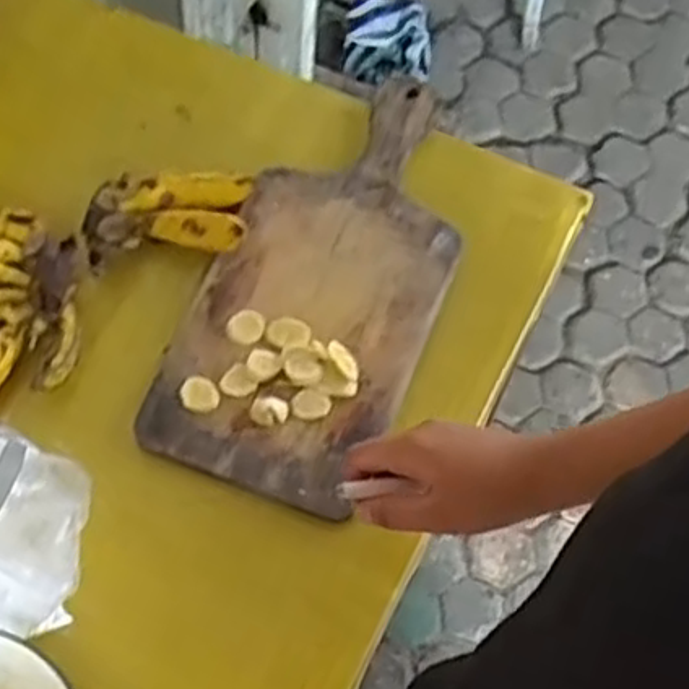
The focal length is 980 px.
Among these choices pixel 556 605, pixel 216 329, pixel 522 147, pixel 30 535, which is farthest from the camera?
pixel 522 147

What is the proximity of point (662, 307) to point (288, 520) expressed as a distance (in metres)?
1.272

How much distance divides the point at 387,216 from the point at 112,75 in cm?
25.5

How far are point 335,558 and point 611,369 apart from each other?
1.147 m

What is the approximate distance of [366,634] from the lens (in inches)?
24.78

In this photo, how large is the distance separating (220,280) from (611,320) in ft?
3.766

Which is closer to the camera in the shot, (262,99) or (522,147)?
(262,99)

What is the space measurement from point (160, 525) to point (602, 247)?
1368 millimetres

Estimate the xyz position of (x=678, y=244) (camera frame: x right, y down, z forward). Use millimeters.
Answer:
(607, -174, 1869)

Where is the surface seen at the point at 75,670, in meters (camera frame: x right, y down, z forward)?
(-0.177, 0.213, 0.617)

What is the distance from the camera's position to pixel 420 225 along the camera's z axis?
79.8 centimetres

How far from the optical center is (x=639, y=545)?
35.6 centimetres

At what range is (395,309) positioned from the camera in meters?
0.762

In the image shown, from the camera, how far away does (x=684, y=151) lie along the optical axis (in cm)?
199.1

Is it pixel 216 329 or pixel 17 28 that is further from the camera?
pixel 17 28

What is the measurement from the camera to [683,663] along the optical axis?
35.2 centimetres

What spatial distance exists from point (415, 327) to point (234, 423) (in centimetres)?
15.9

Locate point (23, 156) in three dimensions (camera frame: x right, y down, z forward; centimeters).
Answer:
(-26.1, -14.9, 82.0)

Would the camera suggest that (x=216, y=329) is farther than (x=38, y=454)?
Yes

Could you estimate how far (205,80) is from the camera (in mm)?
859

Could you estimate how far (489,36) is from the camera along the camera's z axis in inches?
84.47

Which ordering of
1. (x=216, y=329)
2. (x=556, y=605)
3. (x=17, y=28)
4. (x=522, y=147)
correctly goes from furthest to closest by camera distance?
(x=522, y=147)
(x=17, y=28)
(x=216, y=329)
(x=556, y=605)

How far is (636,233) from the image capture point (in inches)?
73.94
